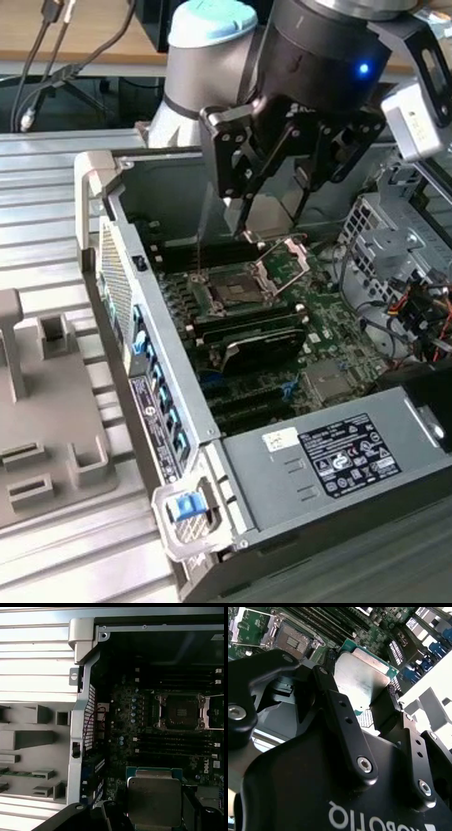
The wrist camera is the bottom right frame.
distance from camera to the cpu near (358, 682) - 148mm
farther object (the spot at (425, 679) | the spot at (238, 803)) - The spot at (425, 679)
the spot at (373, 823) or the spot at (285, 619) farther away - The spot at (285, 619)
